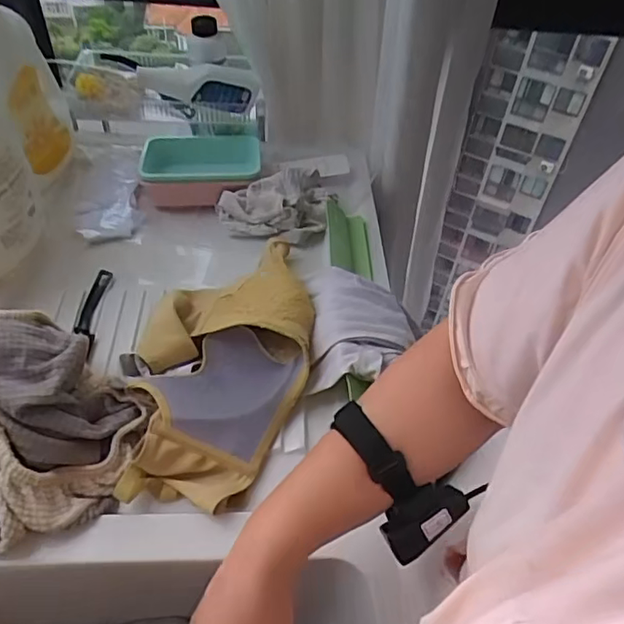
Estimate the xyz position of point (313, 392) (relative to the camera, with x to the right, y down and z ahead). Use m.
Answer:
(0.001, 0.088, 0.610)

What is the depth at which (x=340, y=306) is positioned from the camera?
65.2 cm

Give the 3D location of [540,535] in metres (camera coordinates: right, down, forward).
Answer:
(0.101, 0.099, 0.245)

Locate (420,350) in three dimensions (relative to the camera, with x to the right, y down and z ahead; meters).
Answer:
(0.088, 0.031, 0.451)

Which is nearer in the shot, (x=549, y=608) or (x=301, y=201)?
(x=549, y=608)

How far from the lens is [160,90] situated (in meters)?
0.872

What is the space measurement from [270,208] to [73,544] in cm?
47.9

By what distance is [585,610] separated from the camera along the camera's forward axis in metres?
0.203

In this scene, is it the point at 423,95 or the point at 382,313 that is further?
the point at 423,95

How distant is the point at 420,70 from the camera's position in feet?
2.748

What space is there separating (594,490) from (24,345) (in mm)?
501

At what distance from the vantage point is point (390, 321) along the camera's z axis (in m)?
0.668

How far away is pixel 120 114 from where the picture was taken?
3.020 ft

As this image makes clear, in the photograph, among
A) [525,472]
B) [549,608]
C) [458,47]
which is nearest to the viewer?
[549,608]

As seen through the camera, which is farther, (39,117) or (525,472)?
(39,117)

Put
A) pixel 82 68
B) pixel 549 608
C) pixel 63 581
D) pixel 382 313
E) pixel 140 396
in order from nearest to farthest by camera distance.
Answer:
pixel 549 608, pixel 63 581, pixel 140 396, pixel 382 313, pixel 82 68

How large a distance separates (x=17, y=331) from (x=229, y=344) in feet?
0.695

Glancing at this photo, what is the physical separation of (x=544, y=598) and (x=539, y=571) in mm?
15

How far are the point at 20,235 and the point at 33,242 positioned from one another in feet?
0.070

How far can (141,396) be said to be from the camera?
22.95 inches

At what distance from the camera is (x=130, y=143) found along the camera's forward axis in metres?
0.931

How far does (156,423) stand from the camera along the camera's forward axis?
55.6 centimetres

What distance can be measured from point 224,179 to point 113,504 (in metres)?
0.464
